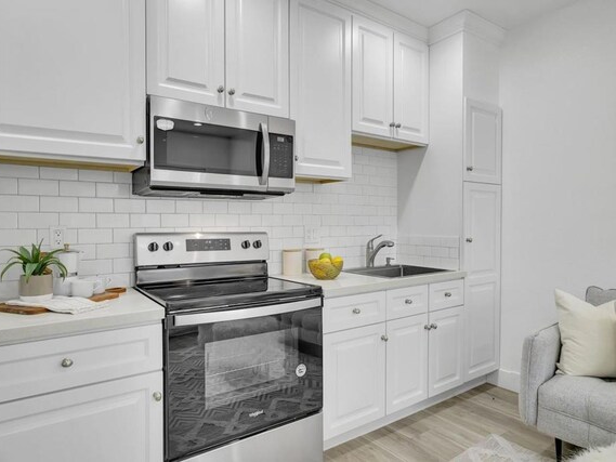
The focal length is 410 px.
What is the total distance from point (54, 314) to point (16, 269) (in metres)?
0.52

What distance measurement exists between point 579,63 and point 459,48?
0.77 meters

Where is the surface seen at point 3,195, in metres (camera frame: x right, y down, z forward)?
(-1.34, -0.16, 1.81)

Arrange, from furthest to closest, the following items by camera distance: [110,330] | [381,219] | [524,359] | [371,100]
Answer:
1. [381,219]
2. [371,100]
3. [524,359]
4. [110,330]

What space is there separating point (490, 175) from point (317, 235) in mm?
1369

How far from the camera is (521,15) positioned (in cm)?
283

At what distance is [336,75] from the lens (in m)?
2.49

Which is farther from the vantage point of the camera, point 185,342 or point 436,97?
point 436,97

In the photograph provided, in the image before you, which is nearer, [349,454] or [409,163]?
[349,454]

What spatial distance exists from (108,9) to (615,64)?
284 centimetres

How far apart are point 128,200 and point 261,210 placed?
78 cm

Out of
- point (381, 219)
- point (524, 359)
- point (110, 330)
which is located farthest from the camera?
point (381, 219)

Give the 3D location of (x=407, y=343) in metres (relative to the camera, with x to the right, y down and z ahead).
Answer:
(0.61, 0.69, 2.50)

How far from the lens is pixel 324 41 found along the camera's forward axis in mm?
2433

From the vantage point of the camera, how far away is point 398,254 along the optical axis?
10.7ft

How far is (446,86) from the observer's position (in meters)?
2.93

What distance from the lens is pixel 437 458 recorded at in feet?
7.08

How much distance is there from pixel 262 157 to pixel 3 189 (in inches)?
46.0

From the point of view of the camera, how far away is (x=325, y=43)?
244 cm

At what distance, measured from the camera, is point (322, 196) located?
2862mm

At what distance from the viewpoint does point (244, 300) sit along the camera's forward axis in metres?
1.80

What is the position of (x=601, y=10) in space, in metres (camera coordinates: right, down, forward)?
(1.85, -1.39, 2.55)

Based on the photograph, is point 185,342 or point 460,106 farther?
point 460,106
